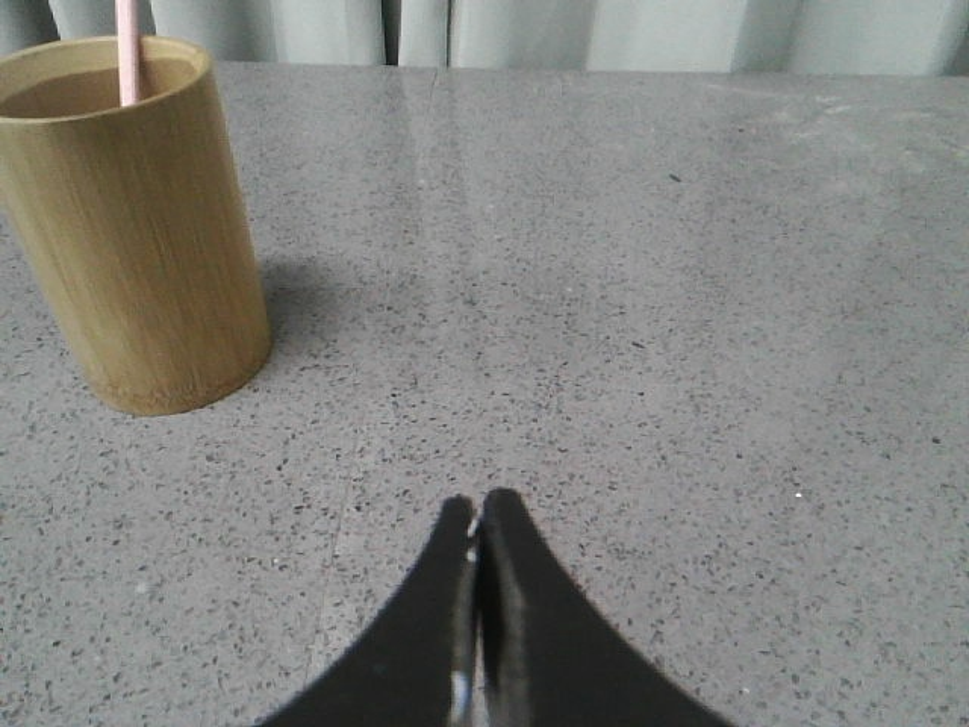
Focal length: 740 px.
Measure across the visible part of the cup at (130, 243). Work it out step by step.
True size ≈ 14.7 cm
Endpoints: (85, 40), (169, 412)
Apparent size = √((169 - 85)² + (412 - 40)²) = 381 px
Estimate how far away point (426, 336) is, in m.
0.353
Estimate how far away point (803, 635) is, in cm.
24.0
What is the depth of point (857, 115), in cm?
55.3
